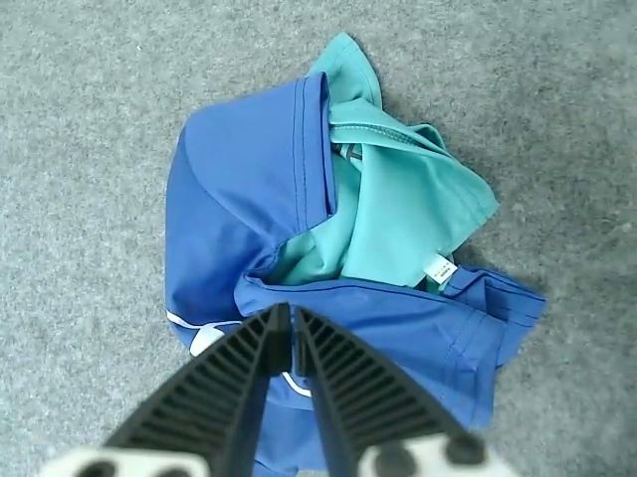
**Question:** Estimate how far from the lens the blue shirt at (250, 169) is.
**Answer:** Depth: 10.1 in.

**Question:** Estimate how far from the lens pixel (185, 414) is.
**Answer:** Depth: 3.5 in.

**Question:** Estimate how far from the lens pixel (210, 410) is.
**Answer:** Depth: 3.5 in.

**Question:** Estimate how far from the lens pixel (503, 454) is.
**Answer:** Depth: 10.6 in.

